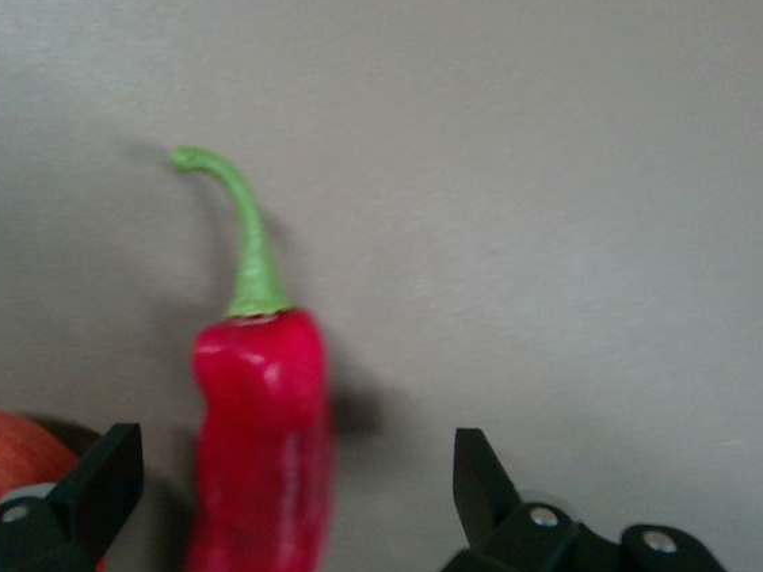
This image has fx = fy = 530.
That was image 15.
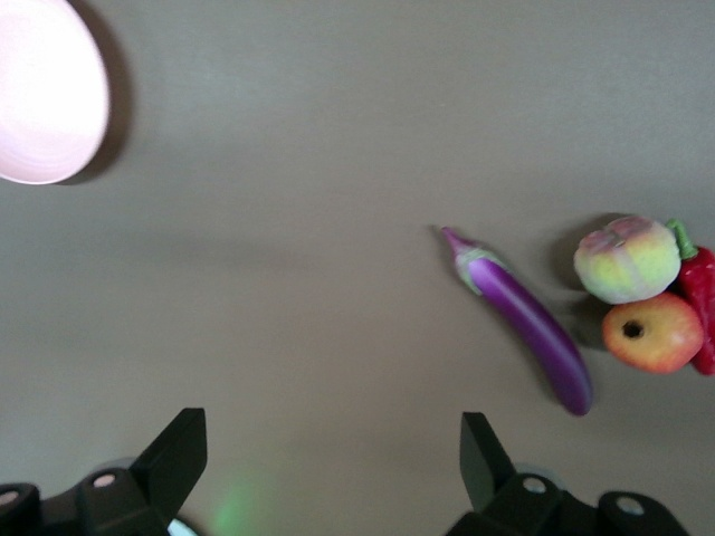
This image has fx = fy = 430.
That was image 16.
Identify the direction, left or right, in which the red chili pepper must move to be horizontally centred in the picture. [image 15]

Right

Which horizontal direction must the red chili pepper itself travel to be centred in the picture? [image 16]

Left

